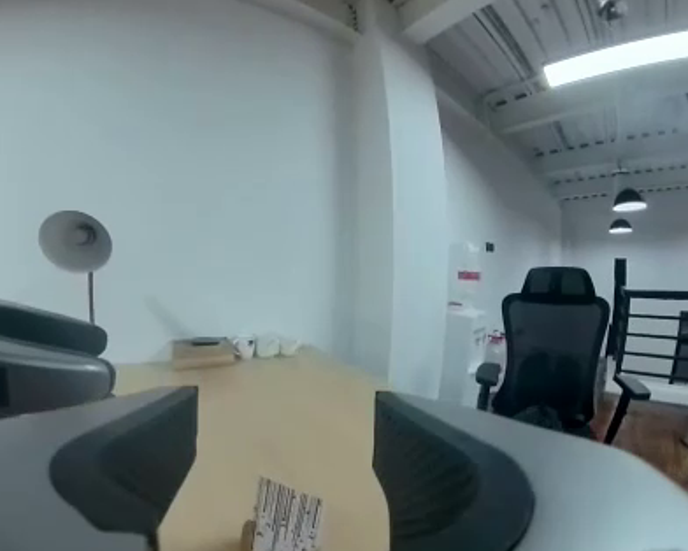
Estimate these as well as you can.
### What's the range from the camera to pixel [327, 283]? Tell me briefly.
Pixel [327, 283] has a depth from the camera of 1.30 metres.

### which of pixel [51, 134] and pixel [411, 90] does the camera see from farther away
Tell me briefly.
For pixel [51, 134] versus pixel [411, 90], the deeper object is pixel [411, 90].

### How far is pixel [406, 258] from me, looking through this camera? Tell me briefly.
The camera sees pixel [406, 258] at a depth of 1.31 metres.

